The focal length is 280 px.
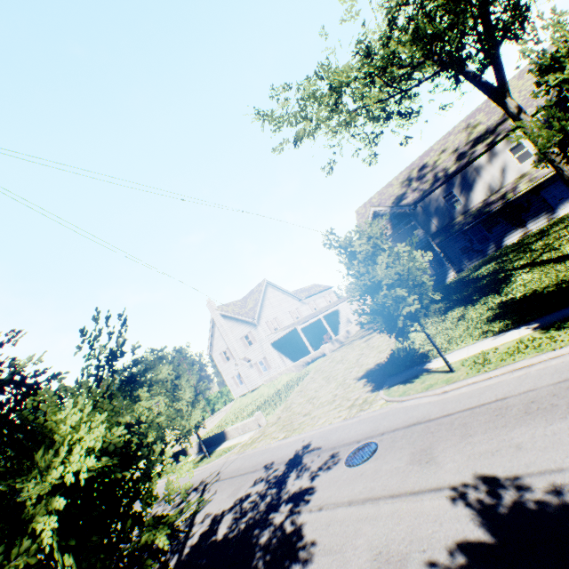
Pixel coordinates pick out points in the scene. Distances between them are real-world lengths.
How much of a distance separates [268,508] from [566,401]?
7.94 meters

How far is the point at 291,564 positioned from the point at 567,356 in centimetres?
800

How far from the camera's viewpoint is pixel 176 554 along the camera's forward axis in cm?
910

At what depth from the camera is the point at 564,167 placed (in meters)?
11.4

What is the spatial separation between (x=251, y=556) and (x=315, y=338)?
107ft

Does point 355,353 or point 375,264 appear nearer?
point 375,264

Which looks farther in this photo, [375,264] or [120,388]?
[375,264]

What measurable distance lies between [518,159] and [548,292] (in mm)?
24266

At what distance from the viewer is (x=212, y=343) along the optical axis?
38.6 m

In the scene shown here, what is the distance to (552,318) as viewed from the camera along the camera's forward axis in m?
9.23

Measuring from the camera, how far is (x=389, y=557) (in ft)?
15.3

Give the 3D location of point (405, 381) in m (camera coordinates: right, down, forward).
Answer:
(4.90, 3.93, 11.48)

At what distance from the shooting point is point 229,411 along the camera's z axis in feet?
118

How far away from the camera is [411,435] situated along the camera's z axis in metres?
7.74

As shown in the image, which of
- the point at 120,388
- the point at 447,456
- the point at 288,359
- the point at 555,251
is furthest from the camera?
the point at 288,359

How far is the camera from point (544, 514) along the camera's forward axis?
3.92 m

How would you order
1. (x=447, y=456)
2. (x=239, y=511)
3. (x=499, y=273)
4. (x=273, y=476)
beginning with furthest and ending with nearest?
(x=499, y=273) → (x=273, y=476) → (x=239, y=511) → (x=447, y=456)

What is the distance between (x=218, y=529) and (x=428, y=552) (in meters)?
7.36

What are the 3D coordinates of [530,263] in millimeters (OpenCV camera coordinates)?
(12684, -1078, 14680)

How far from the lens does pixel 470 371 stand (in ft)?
29.7

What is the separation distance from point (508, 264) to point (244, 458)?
18.4 metres

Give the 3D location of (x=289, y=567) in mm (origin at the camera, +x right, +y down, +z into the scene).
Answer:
(99, 5711, 5738)
